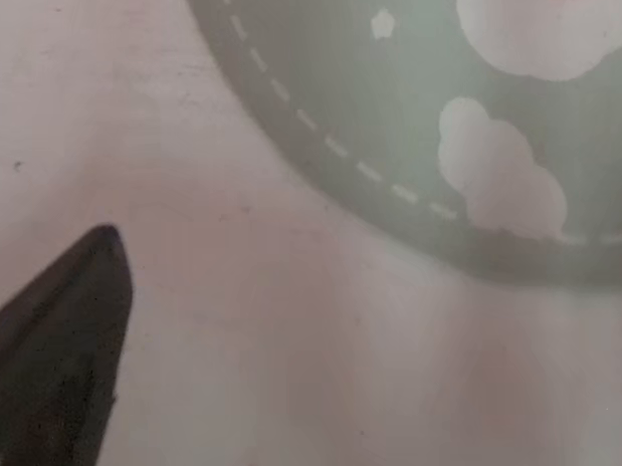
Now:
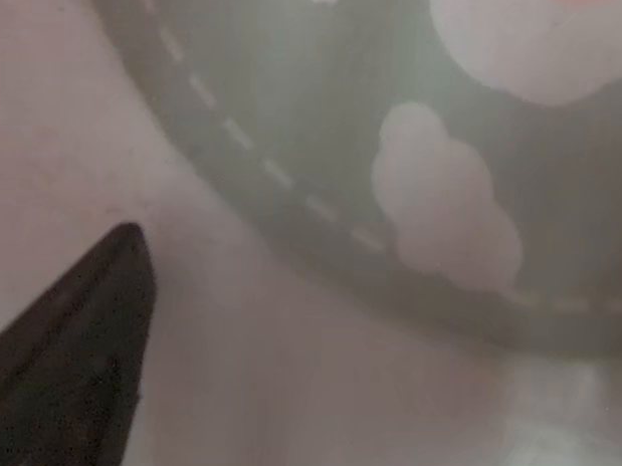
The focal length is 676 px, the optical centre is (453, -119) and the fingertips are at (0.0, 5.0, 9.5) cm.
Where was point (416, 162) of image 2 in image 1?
[470, 143]
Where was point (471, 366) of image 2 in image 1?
[537, 303]
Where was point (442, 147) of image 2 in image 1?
[488, 127]
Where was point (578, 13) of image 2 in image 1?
[574, 6]
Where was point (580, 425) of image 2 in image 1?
out of view
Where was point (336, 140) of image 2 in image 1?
[407, 137]
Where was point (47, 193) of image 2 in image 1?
[180, 209]
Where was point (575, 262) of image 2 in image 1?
[609, 202]
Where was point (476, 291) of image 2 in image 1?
[535, 238]
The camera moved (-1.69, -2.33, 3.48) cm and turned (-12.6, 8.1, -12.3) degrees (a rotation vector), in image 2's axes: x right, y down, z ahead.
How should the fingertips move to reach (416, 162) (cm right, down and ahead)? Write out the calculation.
Match in image 1: (470, 143)
Lens distortion: small
With the camera's turn undone = (470, 143) rotated by (12.6, -8.1, 12.3) degrees = (338, -26)
Parallax in y = -26 - 162 = -188 px
Pixels from centre = -26 - (-119) = 93 px
Depth = (focal length × move down - pixels from centre × move ahead) / parallax = (676 × (-2.33) - 93 × 3.48) / (-188) = (-1575.08 - 323.64) / (-188) = -1898.72 / (-188) = 10.1 cm
Right of the camera ≈ -0.6 cm
Down from the camera ≈ 3.9 cm
Offset = (right, down, depth) - fingertips = (-0.6, 3.9, 10.1) - (0.0, 5.0, 9.5) = (-0.6, -1.1, 0.6) cm
Would closing now pinch that exact spot? maybe
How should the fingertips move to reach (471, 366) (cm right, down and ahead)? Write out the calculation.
Match in image 1: (537, 303)
Lens distortion: small
With the camera's turn undone = (537, 303) rotated by (12.6, -8.1, 12.3) degrees = (370, 117)
Parallax in y = 117 - 366 = -249 px
Pixels from centre = 117 - (-119) = 236 px
Depth = (focal length × move down - pixels from centre × move ahead) / parallax = (676 × (-2.33) - 236 × 3.48) / (-249) = (-1575.08 - 821.28) / (-249) = -2396.36 / (-249) = 9.6 cm
Right of the camera ≈ 0.3 cm
Down from the camera ≈ 6.5 cm
Offset = (right, down, depth) - fingertips = (0.3, 6.5, 9.6) - (0.0, 5.0, 9.5) = (0.3, 1.5, 0.1) cm
Would closing now pinch that exact spot? maybe
